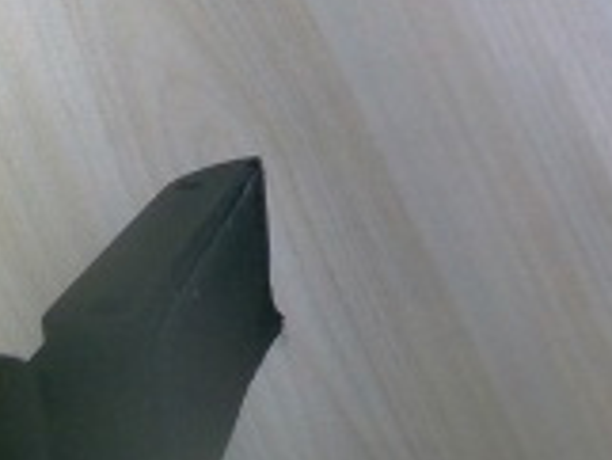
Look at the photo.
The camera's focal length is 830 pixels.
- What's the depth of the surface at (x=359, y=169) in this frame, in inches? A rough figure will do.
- The range from the camera to the surface at (x=359, y=169) is 7 inches.
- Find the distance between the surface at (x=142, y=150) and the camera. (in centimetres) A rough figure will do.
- In camera coordinates, the surface at (x=142, y=150) has a depth of 20 centimetres.
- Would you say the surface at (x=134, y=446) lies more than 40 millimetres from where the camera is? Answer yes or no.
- Yes.
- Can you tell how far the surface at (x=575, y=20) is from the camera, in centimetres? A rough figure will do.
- From the viewpoint of this photo, the surface at (x=575, y=20) is 17 centimetres away.
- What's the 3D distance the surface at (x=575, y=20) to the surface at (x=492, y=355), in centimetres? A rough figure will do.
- Between the surface at (x=575, y=20) and the surface at (x=492, y=355), the distance is 8 centimetres.
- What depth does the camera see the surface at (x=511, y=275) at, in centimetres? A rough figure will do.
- The distance from the camera to the surface at (x=511, y=275) is 18 centimetres.
